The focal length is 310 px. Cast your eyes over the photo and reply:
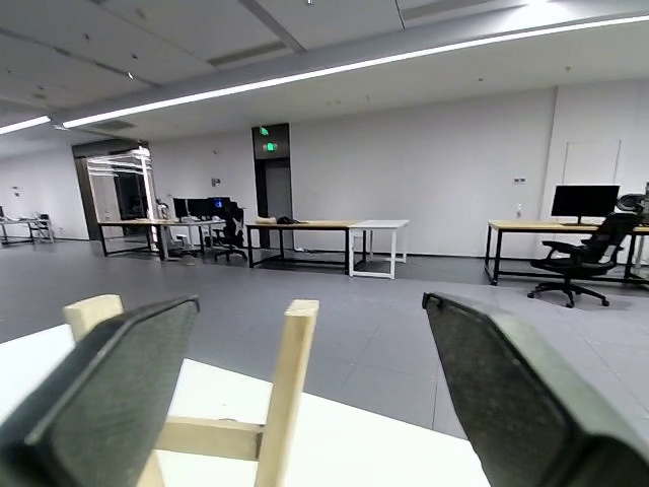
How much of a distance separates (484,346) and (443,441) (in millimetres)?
343

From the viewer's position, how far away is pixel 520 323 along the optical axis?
0.07 meters

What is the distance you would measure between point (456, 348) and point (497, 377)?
16 mm

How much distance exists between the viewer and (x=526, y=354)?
0.206ft

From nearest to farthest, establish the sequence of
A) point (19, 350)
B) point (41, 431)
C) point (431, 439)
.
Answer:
1. point (41, 431)
2. point (431, 439)
3. point (19, 350)

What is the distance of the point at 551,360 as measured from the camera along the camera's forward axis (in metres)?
0.06

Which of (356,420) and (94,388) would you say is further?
(356,420)

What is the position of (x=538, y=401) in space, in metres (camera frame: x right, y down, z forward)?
(0.039, 0.025, 0.056)

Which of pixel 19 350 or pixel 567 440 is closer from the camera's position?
pixel 567 440

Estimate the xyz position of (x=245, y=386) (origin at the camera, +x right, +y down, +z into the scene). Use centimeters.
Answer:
(-11.4, 18.2, 46.4)

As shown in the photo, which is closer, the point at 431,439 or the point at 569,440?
the point at 569,440

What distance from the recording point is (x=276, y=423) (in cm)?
17.1

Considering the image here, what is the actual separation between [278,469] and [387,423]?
0.770 feet

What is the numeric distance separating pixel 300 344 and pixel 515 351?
12.0cm

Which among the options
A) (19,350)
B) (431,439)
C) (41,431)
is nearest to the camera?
(41,431)

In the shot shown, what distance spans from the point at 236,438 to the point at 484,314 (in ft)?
0.57

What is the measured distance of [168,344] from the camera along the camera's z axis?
0.08m

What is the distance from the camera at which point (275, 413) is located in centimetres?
17.0

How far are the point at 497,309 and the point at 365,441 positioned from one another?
0.33 m

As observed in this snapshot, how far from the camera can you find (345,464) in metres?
0.32

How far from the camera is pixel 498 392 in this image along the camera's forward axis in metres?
0.06

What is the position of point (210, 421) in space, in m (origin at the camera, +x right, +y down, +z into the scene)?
(-0.069, 0.097, 0.192)

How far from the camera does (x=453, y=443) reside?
34.0cm
